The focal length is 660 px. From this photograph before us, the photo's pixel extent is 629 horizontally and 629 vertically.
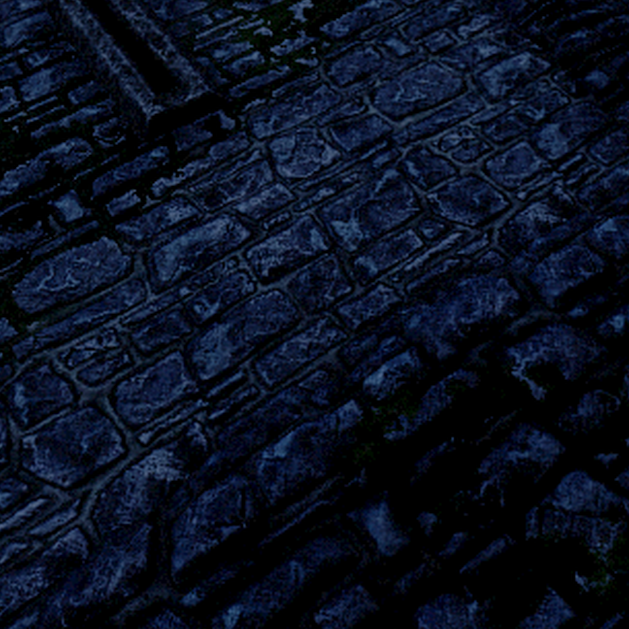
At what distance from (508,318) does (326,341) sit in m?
1.33

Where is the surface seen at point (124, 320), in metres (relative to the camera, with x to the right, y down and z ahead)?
(-1.38, 0.03, 5.12)

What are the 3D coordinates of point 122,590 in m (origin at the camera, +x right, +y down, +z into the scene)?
(-1.06, 1.56, 4.01)

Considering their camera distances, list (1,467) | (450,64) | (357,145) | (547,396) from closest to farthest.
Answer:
(547,396) < (1,467) < (357,145) < (450,64)

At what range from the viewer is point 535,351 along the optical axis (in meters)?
4.20

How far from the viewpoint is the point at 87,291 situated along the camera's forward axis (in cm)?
528

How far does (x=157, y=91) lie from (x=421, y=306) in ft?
10.8

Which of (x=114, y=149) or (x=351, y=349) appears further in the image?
(x=114, y=149)

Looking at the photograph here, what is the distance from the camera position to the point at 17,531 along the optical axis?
440 centimetres

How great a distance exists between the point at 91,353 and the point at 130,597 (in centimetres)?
176

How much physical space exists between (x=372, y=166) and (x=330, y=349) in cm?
184

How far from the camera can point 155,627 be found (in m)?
3.82

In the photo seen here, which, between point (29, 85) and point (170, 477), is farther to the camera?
point (29, 85)

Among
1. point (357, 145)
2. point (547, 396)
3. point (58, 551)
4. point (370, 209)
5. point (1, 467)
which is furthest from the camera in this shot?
point (357, 145)

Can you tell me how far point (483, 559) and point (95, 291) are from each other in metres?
3.43

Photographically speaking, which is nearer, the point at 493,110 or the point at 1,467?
the point at 1,467

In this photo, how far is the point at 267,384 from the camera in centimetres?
475

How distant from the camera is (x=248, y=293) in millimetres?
5151

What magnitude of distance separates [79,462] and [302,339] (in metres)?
1.67

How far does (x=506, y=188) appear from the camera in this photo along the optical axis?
18.0ft

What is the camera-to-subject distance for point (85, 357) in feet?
16.4

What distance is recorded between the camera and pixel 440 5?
22.5 feet

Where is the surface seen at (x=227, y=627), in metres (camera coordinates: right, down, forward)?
(-0.43, 1.65, 3.67)
